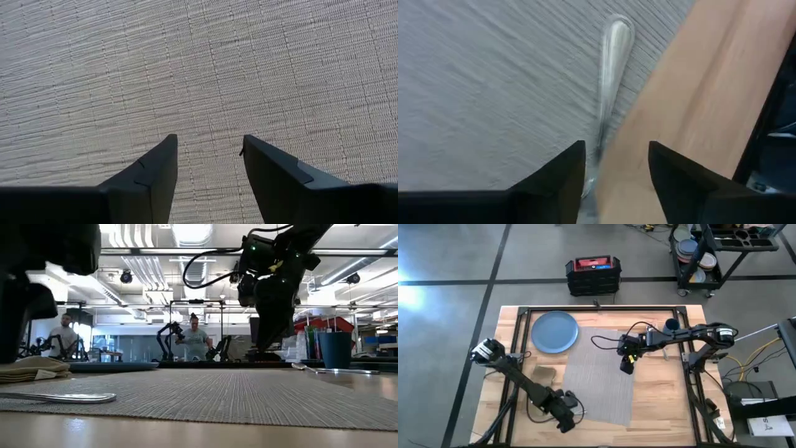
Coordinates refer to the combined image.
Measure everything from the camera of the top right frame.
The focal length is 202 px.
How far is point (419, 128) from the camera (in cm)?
10.6
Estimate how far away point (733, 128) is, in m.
0.17
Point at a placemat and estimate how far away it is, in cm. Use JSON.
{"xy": [491, 93], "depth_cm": 11.4}
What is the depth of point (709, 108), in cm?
16.2
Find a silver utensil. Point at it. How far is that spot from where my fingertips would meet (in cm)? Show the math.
Where the fingertips would meet: pixel (617, 149), depth ≈ 11.0 cm
Silver utensil: pixel (609, 81), depth ≈ 13.5 cm
Ahead = object depth - fingertip depth = 13.5 - 11.0 = 2.5 cm
Right of the fingertips ≈ -0.3 cm
Down from the fingertips ≈ -4.1 cm
Straight-line distance = sqrt(ahead^2 + right^2 + down^2) = sqrt(2.5^2 + (-0.3)^2 + (-4.1)^2) = 4.8 cm
